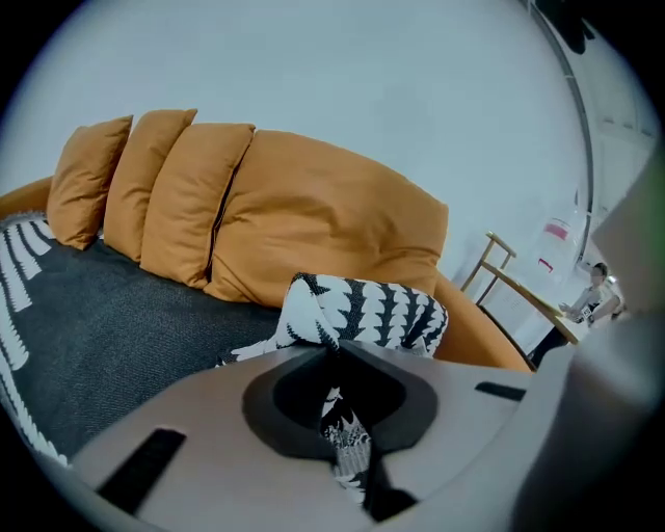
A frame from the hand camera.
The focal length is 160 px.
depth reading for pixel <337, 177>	25.5 centimeters
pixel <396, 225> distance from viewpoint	29.0 centimeters
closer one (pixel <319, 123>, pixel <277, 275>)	pixel <277, 275>
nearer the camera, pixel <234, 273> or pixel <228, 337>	pixel <228, 337>
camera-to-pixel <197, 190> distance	21.1 centimeters
